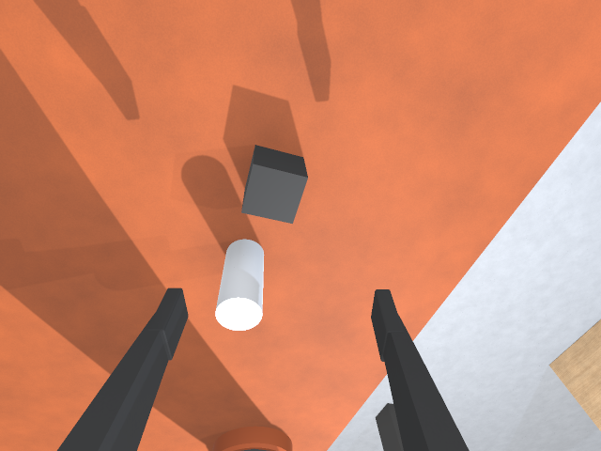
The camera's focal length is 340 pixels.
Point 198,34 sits 18 centimeters from the camera.
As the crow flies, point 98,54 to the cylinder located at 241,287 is 14 centimeters.
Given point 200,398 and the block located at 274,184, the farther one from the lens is point 200,398.
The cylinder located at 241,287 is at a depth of 20 centimeters.
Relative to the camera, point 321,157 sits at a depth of 21 centimeters.
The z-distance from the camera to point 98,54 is 18 centimeters.
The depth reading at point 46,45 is 17 centimeters.
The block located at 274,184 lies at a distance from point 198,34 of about 8 centimeters.
